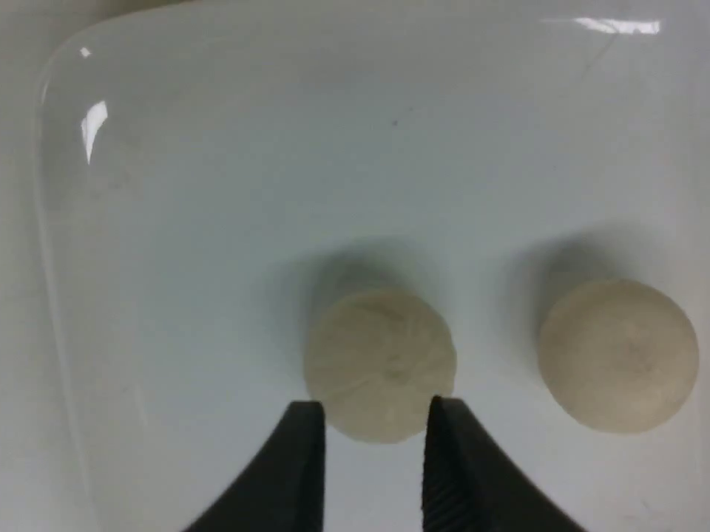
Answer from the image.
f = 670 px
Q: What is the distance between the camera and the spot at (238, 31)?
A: 23.3 centimetres.
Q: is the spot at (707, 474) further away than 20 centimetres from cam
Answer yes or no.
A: Yes.
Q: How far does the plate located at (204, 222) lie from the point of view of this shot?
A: 24.3 centimetres.
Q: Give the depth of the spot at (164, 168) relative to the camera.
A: 24.1 centimetres.
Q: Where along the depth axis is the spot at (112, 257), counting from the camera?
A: 24.1 centimetres.
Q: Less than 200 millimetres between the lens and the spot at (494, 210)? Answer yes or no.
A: No.
